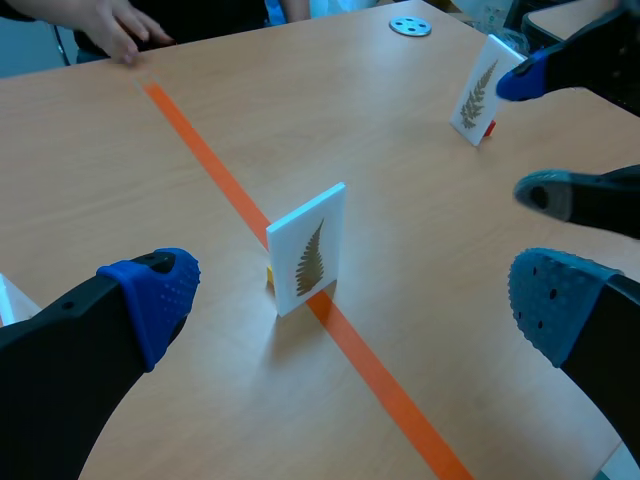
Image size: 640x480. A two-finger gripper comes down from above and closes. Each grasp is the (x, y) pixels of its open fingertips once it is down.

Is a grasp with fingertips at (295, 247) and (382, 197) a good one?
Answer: No

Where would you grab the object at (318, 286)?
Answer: [[255, 265], [352, 213]]

